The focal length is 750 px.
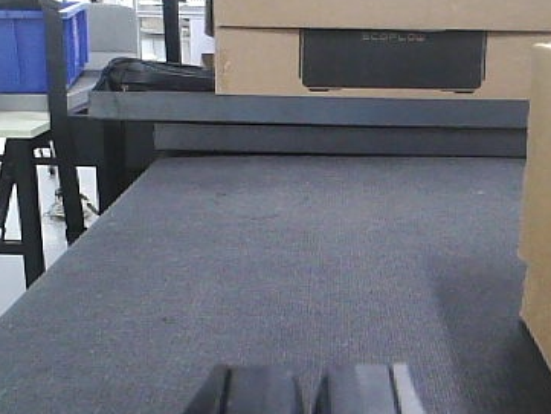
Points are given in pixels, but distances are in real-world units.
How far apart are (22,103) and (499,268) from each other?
3.847 feet

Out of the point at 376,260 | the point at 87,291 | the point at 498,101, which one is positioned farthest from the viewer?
the point at 498,101

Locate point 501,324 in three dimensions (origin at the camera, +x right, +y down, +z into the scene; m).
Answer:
(0.159, 0.083, 0.527)

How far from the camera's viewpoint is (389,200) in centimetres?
81.8

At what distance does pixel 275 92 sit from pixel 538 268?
0.581 m

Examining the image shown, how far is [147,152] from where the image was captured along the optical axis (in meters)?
1.398

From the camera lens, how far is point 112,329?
0.536 meters

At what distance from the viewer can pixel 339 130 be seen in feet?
3.292

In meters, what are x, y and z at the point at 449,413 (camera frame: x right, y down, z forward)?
(0.098, 0.116, 0.424)

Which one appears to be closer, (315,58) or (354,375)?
(354,375)

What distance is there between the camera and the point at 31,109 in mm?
1537

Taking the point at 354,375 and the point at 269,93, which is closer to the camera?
the point at 354,375

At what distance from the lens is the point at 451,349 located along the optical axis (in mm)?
494

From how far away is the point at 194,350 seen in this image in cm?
50.0

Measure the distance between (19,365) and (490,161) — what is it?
678mm

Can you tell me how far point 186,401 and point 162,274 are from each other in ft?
0.675

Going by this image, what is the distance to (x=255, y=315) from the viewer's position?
550 mm

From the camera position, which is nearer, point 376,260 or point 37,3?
point 376,260

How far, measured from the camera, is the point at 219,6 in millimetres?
976

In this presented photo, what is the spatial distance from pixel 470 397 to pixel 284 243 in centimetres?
28.9

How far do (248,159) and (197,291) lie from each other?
426mm

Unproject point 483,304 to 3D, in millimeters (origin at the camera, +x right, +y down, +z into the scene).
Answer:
(155, 73, 559)

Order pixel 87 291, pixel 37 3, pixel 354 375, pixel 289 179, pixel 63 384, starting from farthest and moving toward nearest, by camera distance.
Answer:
1. pixel 37 3
2. pixel 289 179
3. pixel 87 291
4. pixel 63 384
5. pixel 354 375
